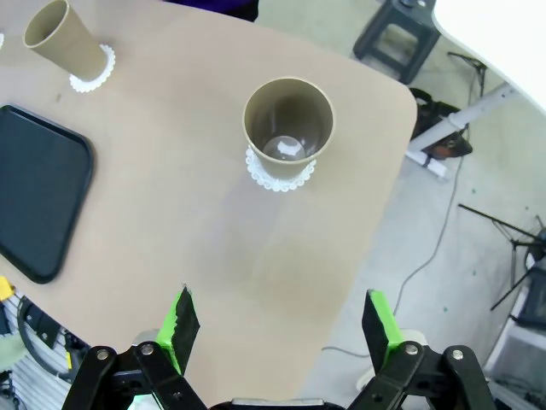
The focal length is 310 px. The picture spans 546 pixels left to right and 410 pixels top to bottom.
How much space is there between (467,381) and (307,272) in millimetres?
357

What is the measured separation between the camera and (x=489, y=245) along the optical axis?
1306 mm

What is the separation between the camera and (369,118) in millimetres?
437

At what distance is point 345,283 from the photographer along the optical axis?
42.5 centimetres

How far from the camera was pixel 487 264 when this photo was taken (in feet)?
4.267

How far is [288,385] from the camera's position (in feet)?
1.370

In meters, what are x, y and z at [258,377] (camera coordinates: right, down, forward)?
(-0.023, 0.244, 0.417)

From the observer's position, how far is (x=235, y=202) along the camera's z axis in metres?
0.430

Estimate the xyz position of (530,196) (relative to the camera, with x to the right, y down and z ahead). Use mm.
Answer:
(1444, -92, 1321)

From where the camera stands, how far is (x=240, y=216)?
0.429m

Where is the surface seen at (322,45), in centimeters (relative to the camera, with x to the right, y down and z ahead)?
(24.3, -84.0, 138.7)

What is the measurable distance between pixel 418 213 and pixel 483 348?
858mm

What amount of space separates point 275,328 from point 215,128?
301 mm

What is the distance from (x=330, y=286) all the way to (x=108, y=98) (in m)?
0.461

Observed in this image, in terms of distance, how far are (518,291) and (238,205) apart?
1697 millimetres

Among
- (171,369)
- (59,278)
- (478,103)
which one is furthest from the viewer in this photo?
(478,103)

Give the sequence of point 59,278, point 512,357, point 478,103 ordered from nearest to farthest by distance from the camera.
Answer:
point 59,278, point 478,103, point 512,357

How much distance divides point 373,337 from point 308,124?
296 millimetres

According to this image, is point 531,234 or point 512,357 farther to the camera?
point 531,234

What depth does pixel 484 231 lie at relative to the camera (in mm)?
1309

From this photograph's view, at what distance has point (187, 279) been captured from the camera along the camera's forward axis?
0.425m

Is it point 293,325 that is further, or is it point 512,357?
point 512,357

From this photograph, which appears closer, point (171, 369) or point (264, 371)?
point (171, 369)
